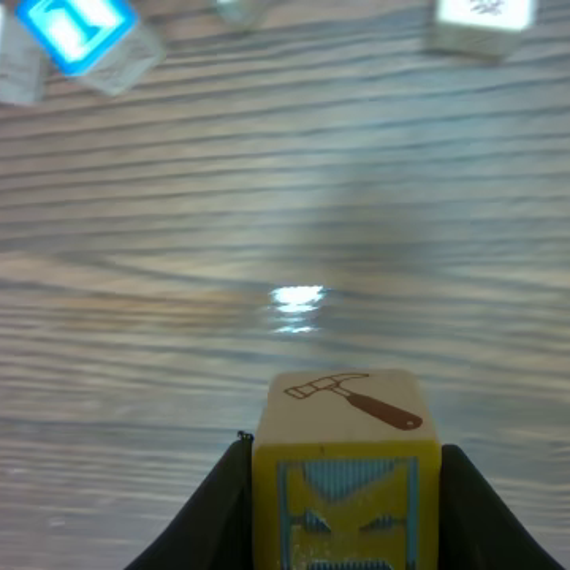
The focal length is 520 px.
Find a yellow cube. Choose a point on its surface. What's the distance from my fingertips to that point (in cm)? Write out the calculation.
Where the fingertips would meet: at (363, 471), depth ≈ 9.5 cm
Yellow cube: at (345, 445), depth ≈ 7.9 cm
Forward = object depth - fingertip depth = 7.9 - 9.5 = -1.6 cm
Right of the fingertips ≈ -0.3 cm
Down from the fingertips ≈ -1.0 cm
Distance = √(forward² + right² + down²) = √((-1.6)² + (-0.3)² + (-1.0)²) = 1.9 cm
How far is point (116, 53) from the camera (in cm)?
18.0
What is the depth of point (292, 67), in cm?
20.4
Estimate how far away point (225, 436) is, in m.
0.222
